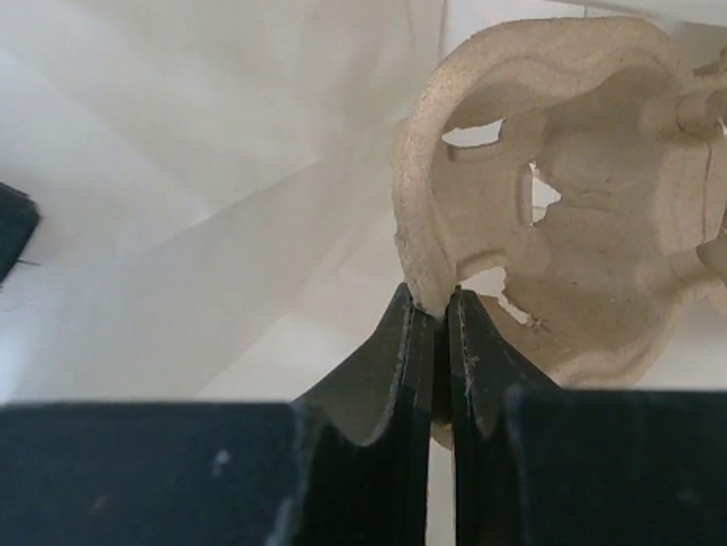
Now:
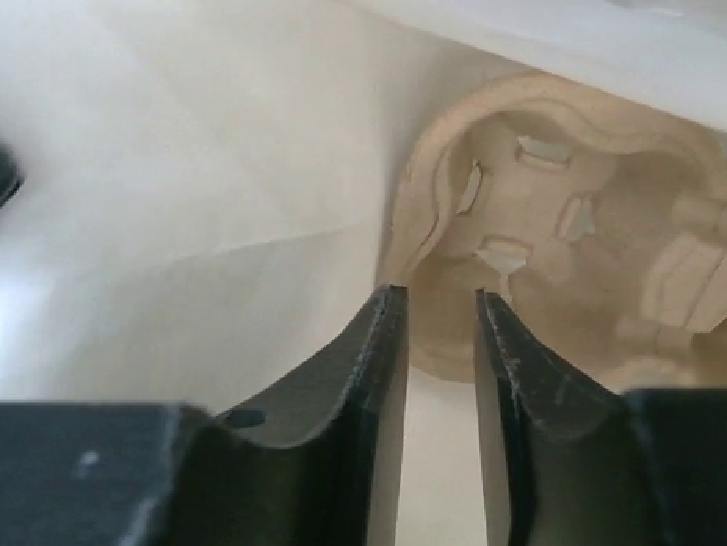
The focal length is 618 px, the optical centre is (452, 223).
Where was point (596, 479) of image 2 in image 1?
on the gripper
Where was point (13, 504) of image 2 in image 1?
on the gripper
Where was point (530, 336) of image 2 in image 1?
on the gripper
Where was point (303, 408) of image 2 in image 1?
on the gripper
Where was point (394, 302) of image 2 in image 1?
on the gripper
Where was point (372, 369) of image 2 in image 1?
on the gripper
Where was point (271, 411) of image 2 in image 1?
on the gripper
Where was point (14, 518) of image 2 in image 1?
on the gripper
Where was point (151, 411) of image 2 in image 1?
on the gripper
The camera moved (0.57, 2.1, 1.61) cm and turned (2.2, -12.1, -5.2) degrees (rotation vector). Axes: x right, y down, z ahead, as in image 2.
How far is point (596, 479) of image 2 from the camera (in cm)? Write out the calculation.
Match in image 1: it moves with the camera, so can't triangulate
Depth ≈ 4.6 cm
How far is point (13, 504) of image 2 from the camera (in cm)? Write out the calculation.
Match in image 1: it moves with the camera, so can't triangulate
Depth ≈ 3.0 cm
